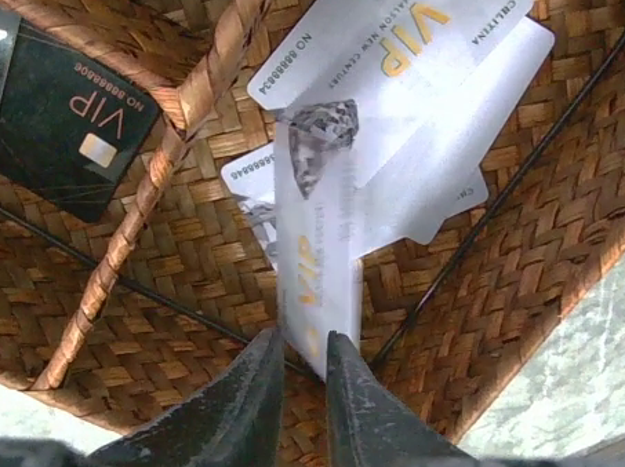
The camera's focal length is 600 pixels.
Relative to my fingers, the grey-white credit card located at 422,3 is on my right.
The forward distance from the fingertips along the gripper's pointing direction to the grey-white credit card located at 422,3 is 10.8 cm.
